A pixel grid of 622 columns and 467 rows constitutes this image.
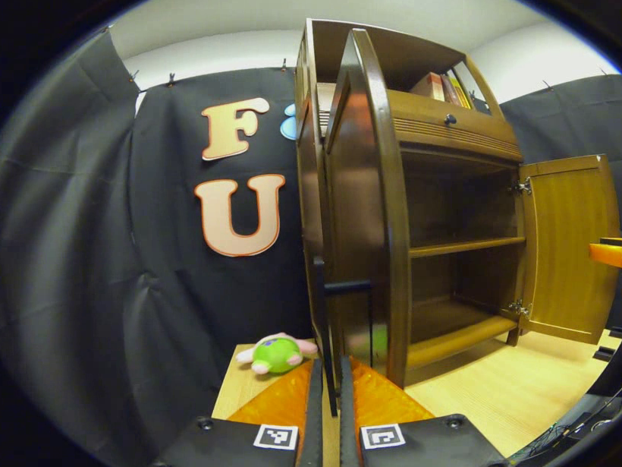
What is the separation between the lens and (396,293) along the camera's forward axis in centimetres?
13.8

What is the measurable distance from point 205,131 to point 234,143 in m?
0.159

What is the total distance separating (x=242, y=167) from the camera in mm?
854

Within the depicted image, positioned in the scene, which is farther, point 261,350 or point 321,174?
point 261,350

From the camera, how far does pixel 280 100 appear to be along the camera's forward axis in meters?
0.879

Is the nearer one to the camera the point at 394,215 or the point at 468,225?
the point at 394,215

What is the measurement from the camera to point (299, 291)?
902mm

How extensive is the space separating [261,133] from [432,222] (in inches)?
29.66

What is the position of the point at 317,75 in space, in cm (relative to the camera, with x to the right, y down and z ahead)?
(1.1, -75.7, 81.9)

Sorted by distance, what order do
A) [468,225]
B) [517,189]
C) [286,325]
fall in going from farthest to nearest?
[286,325]
[468,225]
[517,189]

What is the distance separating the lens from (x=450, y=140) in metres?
0.417

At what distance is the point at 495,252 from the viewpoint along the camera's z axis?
0.600 m

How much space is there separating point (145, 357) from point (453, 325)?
3.275ft

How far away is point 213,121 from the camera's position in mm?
851

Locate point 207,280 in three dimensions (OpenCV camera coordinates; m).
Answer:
(-0.416, 0.205, 0.890)

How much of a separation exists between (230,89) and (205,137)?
310mm

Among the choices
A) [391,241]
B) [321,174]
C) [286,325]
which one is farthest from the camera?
[286,325]

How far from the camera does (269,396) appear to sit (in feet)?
0.283

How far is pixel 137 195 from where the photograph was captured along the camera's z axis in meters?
0.762

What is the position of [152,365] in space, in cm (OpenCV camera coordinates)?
(-56.8, 49.8, 58.7)

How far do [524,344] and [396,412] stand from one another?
2.661 feet

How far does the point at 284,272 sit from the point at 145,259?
550 mm

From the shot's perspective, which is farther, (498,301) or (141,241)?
(141,241)
